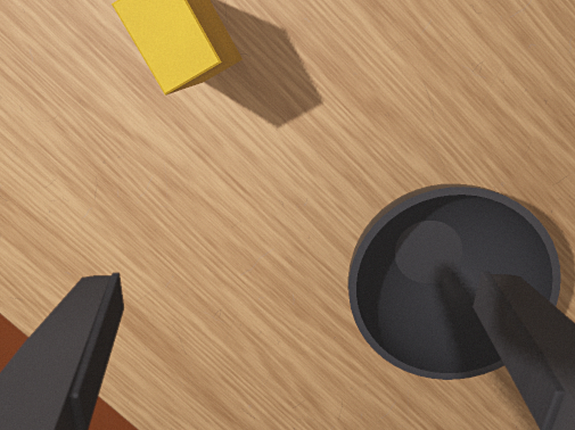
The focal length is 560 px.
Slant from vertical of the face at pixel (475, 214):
39°
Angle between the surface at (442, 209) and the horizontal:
45°
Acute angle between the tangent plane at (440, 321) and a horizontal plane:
54°
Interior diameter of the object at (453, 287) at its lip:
100 millimetres
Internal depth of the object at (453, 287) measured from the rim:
53 millimetres
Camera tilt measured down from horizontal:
74°
